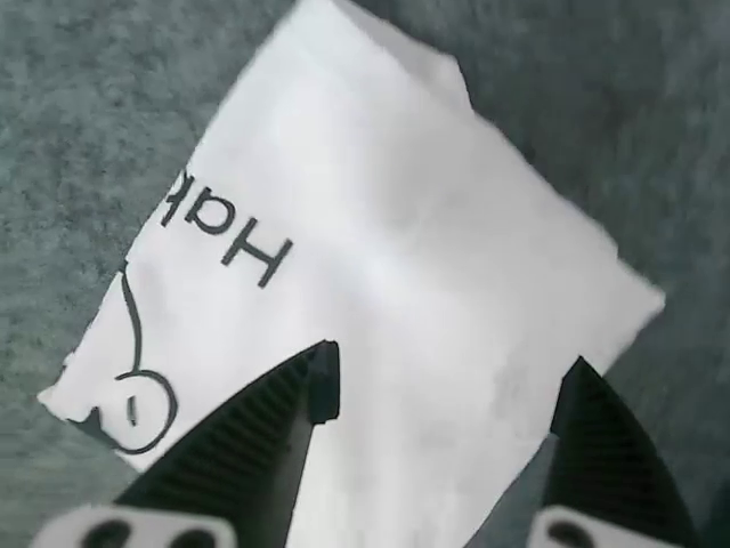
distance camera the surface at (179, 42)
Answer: 18.1 cm or so.
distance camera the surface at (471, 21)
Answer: 17.2 cm or so.
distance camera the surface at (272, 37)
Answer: 17.8 cm or so.
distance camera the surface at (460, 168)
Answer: 17.9 cm or so.
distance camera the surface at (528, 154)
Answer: 17.7 cm or so.
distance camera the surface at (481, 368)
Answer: 18.7 cm or so.
